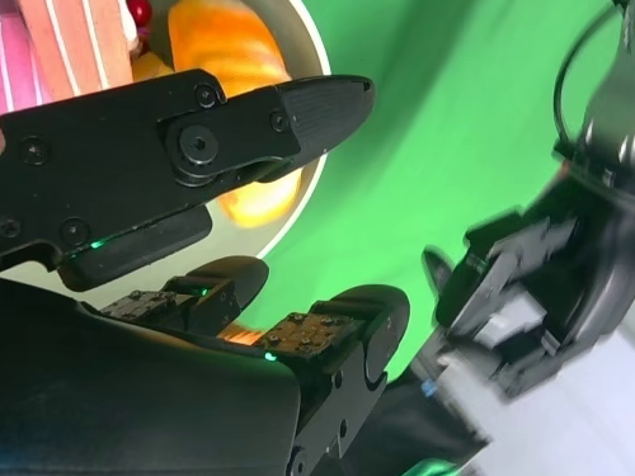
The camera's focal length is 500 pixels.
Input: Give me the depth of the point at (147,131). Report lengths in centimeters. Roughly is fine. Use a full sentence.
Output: The camera sees the point at (147,131) at a depth of 8 centimeters.
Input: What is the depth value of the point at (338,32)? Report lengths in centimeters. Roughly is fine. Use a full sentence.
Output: From the viewpoint of this photo, the point at (338,32) is 32 centimeters away.
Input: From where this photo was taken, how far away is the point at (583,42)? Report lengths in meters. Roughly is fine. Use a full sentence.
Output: Relative to the camera, the point at (583,42) sits at a depth of 0.44 meters.
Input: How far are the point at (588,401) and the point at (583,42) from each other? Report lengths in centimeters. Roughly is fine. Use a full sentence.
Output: The point at (588,401) and the point at (583,42) sit about 215 centimeters from each other.
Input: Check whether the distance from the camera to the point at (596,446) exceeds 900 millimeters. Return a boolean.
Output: True
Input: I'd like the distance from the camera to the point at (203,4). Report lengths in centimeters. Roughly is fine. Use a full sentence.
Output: The point at (203,4) appears at a camera distance of 23 centimeters.
